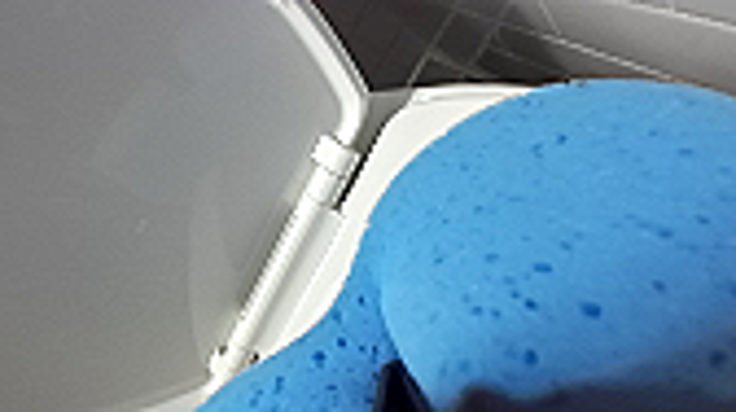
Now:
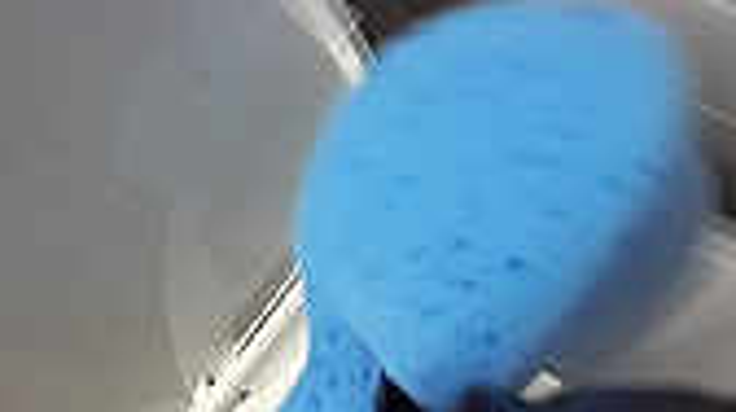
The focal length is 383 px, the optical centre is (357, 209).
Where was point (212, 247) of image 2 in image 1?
[206, 209]
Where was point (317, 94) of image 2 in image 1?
[281, 52]
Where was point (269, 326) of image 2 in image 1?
[268, 284]
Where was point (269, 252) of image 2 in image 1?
[260, 212]
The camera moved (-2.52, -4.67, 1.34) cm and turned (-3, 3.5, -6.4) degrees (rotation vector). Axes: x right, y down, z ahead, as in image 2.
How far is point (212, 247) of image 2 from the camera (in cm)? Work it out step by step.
Match in image 1: (206, 209)
Lens distortion: small
Corrected for the turn = (206, 209) rotated by (3, -3.5, 6.4) degrees = (180, 170)
Parallax in y = 170 - 247 = -77 px
Pixels from centre = 170 - 209 = -39 px
Depth = (focal length * move down - pixels from centre * move ahead) / parallax = (383 * (-4.67) - (-39) * 1.34) / (-77) = (-1788.61 - (-52.26)) / (-77) = -1736.35 / (-77) = 22.5 cm
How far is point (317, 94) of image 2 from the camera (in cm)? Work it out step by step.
Match in image 1: (281, 52)
Lens distortion: small
Corrected for the turn = (281, 52) rotated by (3, -3.5, 6.4) degrees = (274, 17)
Parallax in y = 17 - 94 = -77 px
Pixels from centre = 17 - 209 = -192 px
Depth = (focal length * move down - pixels from centre * move ahead) / parallax = (383 * (-4.67) - (-192) * 1.34) / (-77) = (-1788.61 - (-257.28)) / (-77) = -1531.33 / (-77) = 19.9 cm
